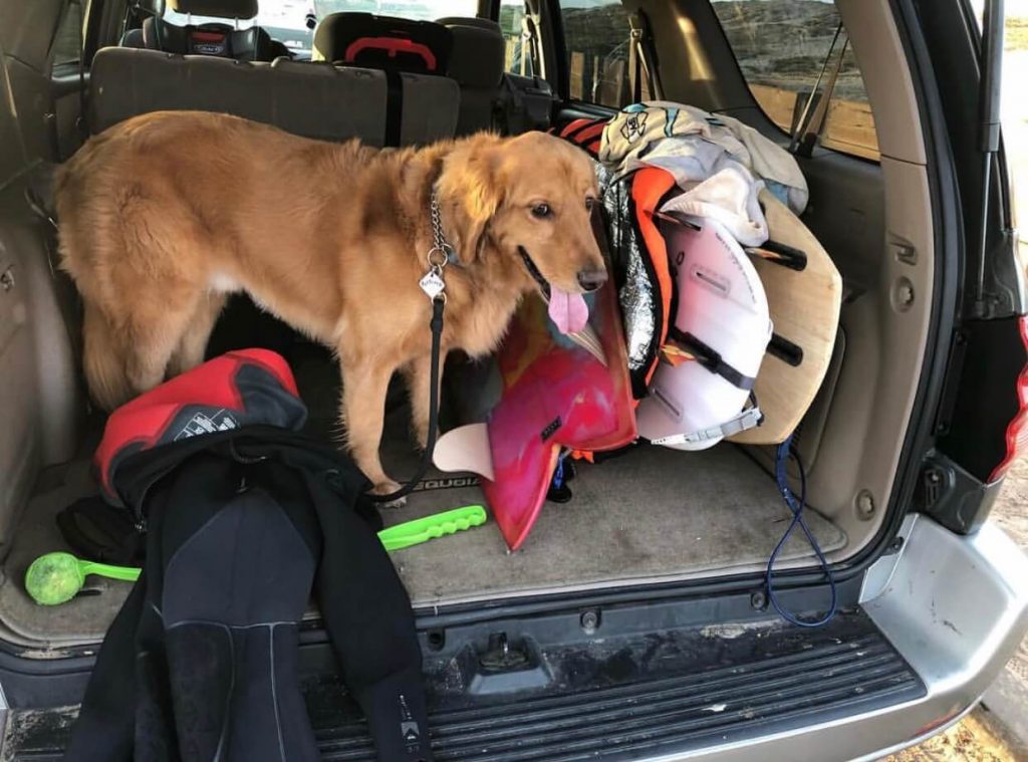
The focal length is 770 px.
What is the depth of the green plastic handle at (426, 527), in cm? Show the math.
Endpoints: (381, 542), (487, 511)
Physical size ≈ 31.0 cm
Apparent size = √((487 − 381)² + (542 − 511)²) = 110 px
Distance = focal length × physical size / apparent size = 770 × 31.0 / 110 = 217.0 cm
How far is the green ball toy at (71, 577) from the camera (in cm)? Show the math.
Endpoints: (32, 600), (138, 567)
Physical size ≈ 25.4 cm
Apparent size = √((138 − 32)² + (600 − 567)²) = 111 px
Distance = focal length × physical size / apparent size = 770 × 25.4 / 111 = 176.2 cm
